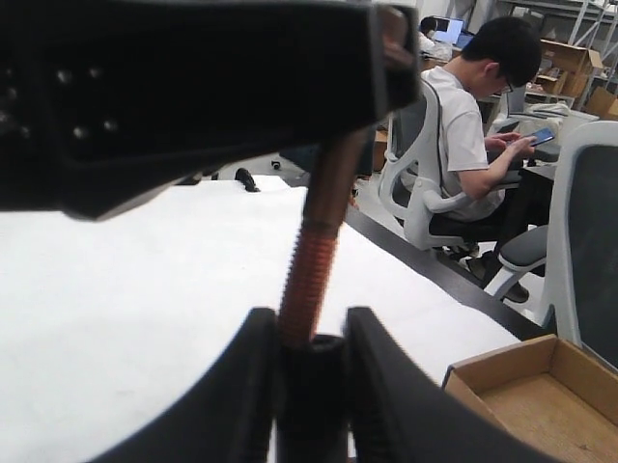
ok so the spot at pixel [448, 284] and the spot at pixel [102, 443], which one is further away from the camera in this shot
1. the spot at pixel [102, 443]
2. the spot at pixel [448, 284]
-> 2
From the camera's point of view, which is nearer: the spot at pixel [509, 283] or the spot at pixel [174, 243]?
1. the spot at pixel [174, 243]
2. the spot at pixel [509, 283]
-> 1
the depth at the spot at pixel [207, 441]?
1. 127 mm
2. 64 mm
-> 2
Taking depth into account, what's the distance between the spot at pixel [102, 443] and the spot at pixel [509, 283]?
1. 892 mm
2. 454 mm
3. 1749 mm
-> 1
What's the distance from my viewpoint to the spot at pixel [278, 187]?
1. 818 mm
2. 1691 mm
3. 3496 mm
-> 1
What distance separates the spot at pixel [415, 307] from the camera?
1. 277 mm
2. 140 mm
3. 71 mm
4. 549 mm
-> 4
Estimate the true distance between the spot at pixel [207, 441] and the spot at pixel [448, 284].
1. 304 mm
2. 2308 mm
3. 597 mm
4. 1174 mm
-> 3
